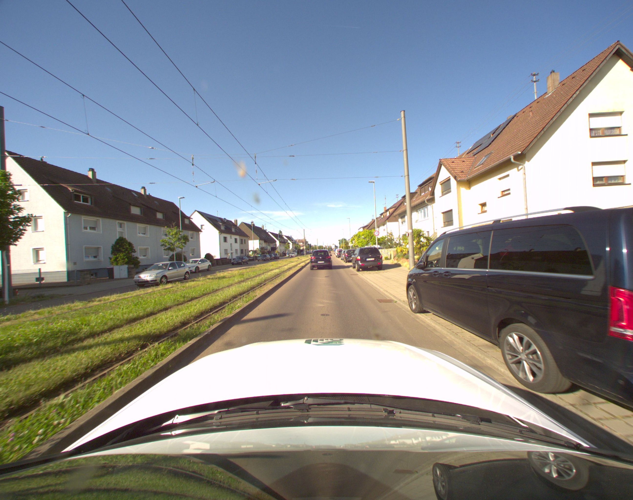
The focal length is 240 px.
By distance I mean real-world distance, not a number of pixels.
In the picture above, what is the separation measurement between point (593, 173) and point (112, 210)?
41.1m

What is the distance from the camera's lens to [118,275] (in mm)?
21043

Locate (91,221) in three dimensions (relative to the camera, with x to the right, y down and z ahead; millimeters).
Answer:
(-22975, -2729, 23767)

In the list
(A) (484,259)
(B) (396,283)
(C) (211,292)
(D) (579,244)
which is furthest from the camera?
(B) (396,283)

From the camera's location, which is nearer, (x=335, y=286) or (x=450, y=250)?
(x=450, y=250)

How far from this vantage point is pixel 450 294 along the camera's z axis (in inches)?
157

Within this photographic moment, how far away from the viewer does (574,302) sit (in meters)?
2.04

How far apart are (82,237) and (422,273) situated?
3033cm

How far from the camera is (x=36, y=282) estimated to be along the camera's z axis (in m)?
21.1

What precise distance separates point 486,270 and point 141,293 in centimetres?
1306

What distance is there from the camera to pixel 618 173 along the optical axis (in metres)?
13.6

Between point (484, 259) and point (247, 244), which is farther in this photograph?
point (247, 244)

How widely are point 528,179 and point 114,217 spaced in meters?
36.2

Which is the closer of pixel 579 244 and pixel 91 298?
pixel 579 244

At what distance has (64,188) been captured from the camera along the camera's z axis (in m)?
22.4

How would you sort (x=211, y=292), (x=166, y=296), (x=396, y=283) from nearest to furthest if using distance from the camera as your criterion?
(x=166, y=296) < (x=211, y=292) < (x=396, y=283)

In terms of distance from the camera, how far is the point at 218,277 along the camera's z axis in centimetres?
1563

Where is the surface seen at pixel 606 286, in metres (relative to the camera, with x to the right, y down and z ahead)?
(2.22, 0.29, 1.84)

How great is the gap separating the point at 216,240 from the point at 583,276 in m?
54.8

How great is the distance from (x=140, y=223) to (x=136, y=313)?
2932cm

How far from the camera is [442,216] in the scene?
21655 mm

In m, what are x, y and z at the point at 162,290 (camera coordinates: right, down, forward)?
(-7.23, 1.88, 10.77)

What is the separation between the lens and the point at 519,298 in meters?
2.52
